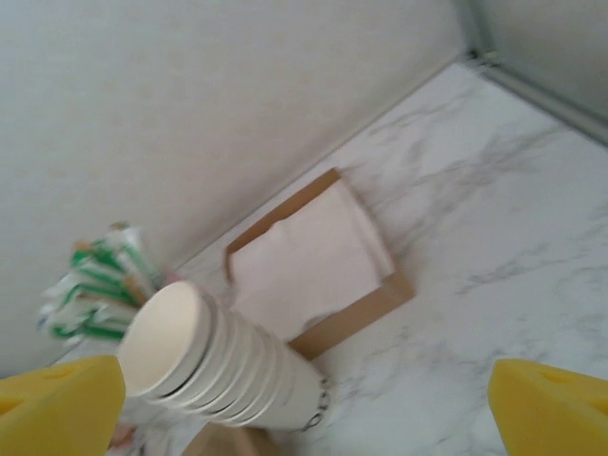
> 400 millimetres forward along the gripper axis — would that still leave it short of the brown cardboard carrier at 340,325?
no
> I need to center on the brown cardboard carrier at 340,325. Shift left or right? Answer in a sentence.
Compared with the jaws, the brown cardboard carrier at 340,325 is off to the right.
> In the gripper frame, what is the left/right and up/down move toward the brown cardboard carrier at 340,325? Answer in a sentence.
The alignment correction needed for the brown cardboard carrier at 340,325 in gripper coordinates is 37 millimetres right and 197 millimetres down.
